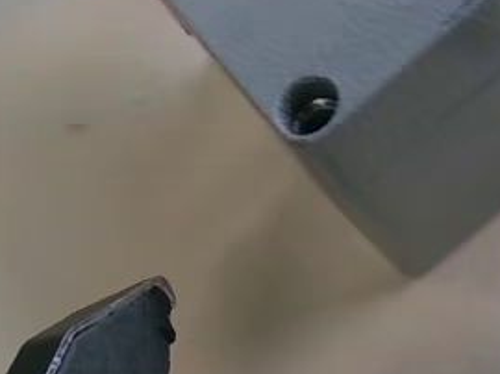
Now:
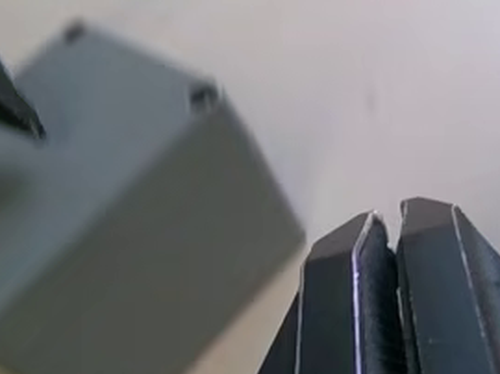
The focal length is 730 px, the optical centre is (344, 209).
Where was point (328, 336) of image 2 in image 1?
on the gripper
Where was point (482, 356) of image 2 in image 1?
on the gripper
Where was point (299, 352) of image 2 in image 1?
on the gripper
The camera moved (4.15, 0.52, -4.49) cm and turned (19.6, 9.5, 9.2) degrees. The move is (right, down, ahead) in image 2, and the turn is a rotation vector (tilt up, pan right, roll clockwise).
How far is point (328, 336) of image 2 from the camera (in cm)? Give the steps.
Match in image 1: it moves with the camera, so can't triangulate
Depth by eye ≈ 7.2 cm
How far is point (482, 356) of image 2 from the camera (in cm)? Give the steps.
Match in image 1: it moves with the camera, so can't triangulate
Depth by eye ≈ 6.4 cm
